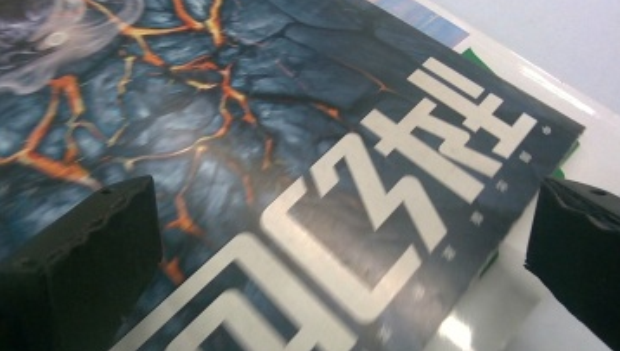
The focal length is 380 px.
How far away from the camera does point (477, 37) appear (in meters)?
0.148

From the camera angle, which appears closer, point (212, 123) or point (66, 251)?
point (66, 251)

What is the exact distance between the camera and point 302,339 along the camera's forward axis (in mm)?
88

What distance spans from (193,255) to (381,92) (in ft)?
0.253

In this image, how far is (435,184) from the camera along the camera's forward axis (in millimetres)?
107

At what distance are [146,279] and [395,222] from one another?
0.062 meters

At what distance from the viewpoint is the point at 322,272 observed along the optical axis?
9.5 centimetres

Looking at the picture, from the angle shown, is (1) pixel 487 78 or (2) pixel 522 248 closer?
(2) pixel 522 248

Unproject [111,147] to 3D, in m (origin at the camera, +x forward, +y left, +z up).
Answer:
(0.115, 0.061, 0.009)

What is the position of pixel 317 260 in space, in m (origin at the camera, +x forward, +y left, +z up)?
(0.097, -0.002, -0.022)

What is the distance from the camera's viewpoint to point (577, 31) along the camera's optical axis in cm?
17.3

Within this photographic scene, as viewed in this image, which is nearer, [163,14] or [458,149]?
[458,149]

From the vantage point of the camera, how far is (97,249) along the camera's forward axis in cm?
6.5

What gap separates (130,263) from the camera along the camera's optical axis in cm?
7.3

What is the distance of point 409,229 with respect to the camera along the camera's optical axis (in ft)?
0.330

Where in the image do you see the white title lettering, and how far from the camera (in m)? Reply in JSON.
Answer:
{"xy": [376, 210], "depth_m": 0.104}

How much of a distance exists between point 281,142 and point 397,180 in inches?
1.44

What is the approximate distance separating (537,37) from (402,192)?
0.124m
